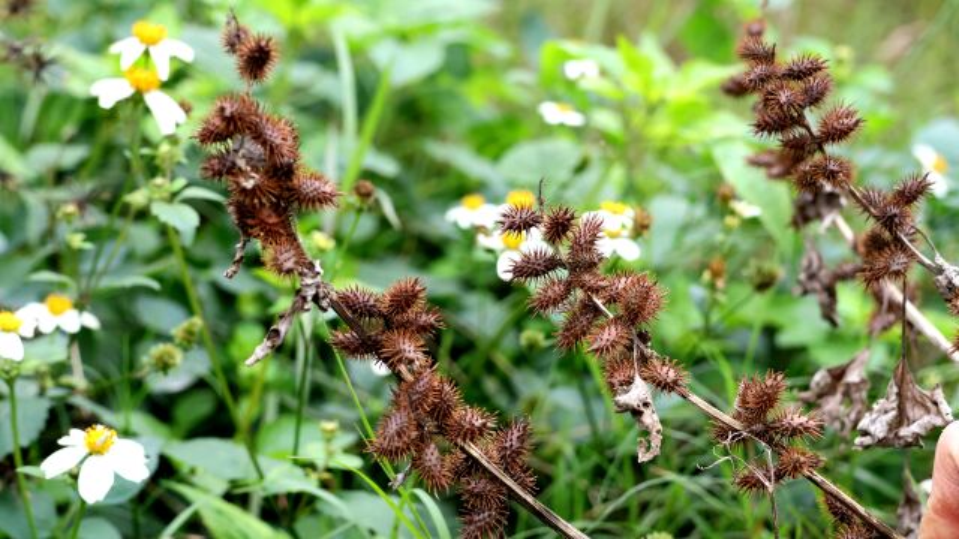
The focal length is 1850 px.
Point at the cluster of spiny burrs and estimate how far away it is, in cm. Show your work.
Position in the image: (262, 162)
Opposite edges: (230, 18), (286, 273)
Span in pixels = √((286 − 230)² + (273 − 18)²) = 261 px
True span ≈ 7.6 cm
Depth = focal length × true span / span in pixels = 1850 × 7.6 / 261 = 53.9 cm
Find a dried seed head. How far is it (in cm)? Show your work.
Position in the image: (396, 434)
Opposite edges: (385, 458), (406, 406)
Span in pixels = √((406 − 385)² + (458 − 406)²) = 56 px
True span ≈ 1.6 cm
Depth = focal length × true span / span in pixels = 1850 × 1.6 / 56 = 52.9 cm
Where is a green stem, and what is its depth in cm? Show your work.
Position in the image: (212, 348)
Opposite edges: (167, 225), (259, 476)
Span in pixels = √((259 − 167)² + (476 − 225)²) = 267 px
True span ≈ 10.2 cm
Depth = focal length × true span / span in pixels = 1850 × 10.2 / 267 = 70.7 cm
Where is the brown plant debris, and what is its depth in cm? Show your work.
Position in the image: (904, 413)
Opposite edges: (856, 443), (941, 388)
Span in pixels = √((941 − 856)² + (443 − 388)²) = 101 px
True span ≈ 3.4 cm
Depth = focal length × true span / span in pixels = 1850 × 3.4 / 101 = 62.3 cm
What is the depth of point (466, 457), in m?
0.550
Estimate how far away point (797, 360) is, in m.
0.912
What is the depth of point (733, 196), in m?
0.824
